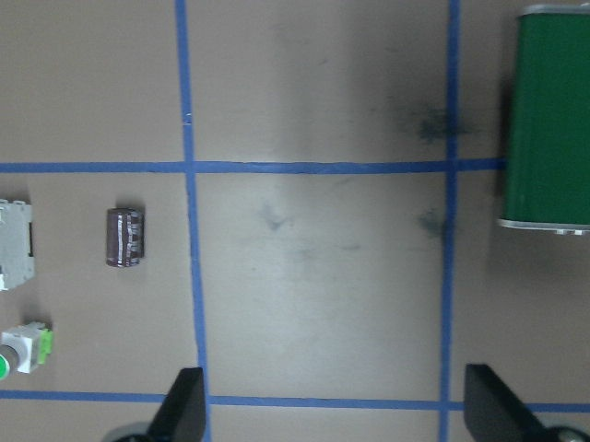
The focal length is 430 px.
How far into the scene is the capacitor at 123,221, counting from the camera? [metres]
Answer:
0.391 metres
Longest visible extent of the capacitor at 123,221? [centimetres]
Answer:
5.4 centimetres
